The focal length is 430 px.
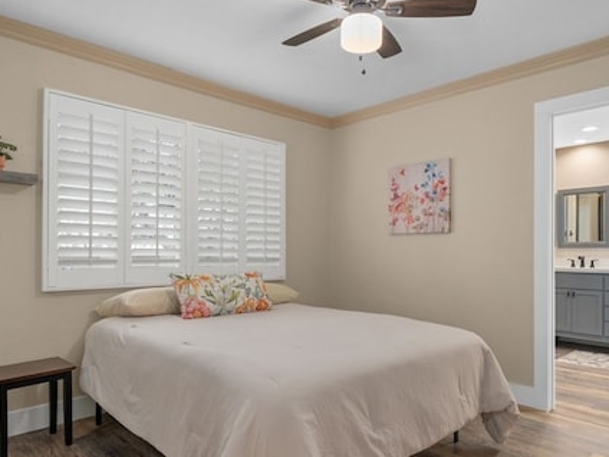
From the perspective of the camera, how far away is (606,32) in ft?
9.21

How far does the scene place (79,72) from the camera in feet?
10.3

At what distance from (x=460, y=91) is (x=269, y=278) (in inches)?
93.3

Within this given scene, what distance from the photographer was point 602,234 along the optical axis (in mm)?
5317

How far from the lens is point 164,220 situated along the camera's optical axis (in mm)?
3439

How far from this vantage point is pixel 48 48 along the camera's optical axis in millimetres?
3014

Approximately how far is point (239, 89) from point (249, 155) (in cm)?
57

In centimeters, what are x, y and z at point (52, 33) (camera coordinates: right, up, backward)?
(-164, 127, -300)

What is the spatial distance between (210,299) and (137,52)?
1.86 meters

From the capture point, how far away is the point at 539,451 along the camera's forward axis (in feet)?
7.73

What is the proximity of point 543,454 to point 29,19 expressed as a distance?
404cm

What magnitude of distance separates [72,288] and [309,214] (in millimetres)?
2329

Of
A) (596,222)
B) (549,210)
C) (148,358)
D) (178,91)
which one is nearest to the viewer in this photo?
(148,358)

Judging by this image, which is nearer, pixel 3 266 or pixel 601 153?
pixel 3 266

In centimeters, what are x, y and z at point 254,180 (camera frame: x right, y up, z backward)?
(-45, 44, -409)

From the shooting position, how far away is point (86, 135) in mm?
3107

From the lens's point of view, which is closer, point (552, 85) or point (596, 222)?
point (552, 85)

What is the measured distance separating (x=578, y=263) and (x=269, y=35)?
4.85m

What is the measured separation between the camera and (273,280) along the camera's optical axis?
4.19 m

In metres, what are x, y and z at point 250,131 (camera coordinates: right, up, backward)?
(-0.49, 0.89, -4.11)

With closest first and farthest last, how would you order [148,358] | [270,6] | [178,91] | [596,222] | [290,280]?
1. [148,358]
2. [270,6]
3. [178,91]
4. [290,280]
5. [596,222]

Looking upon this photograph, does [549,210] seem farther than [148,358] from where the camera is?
Yes

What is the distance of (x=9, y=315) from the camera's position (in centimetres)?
277
